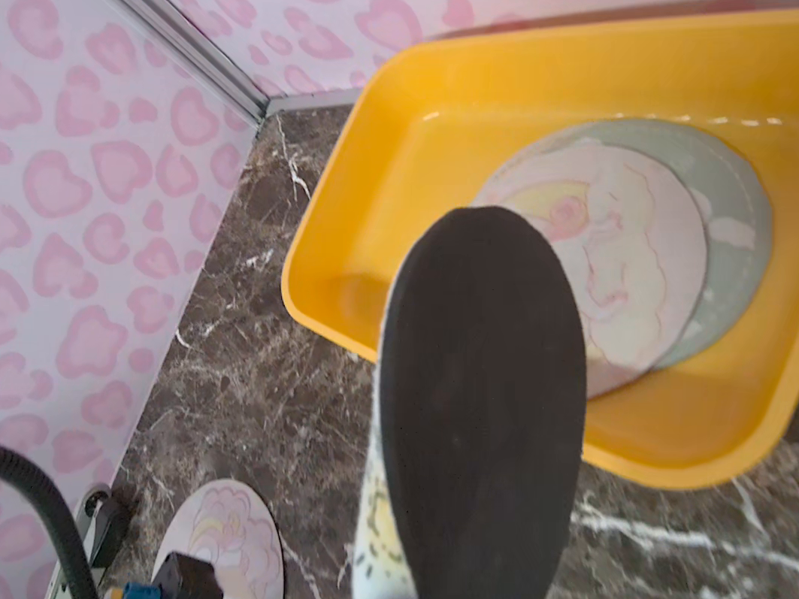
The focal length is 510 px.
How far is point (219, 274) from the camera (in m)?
0.625
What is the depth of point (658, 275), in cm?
31.4
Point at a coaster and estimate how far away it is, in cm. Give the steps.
Location: (603, 200)
Opposite edges: (547, 138), (670, 348)
Apparent size = sqrt((670 - 547)^2 + (348 - 138)^2) = 243 px
Actual size: about 17.5 cm
Distance = focal length * actual size / apparent size = 510 * 17.5 / 243 = 36.7 cm
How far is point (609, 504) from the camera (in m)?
0.304
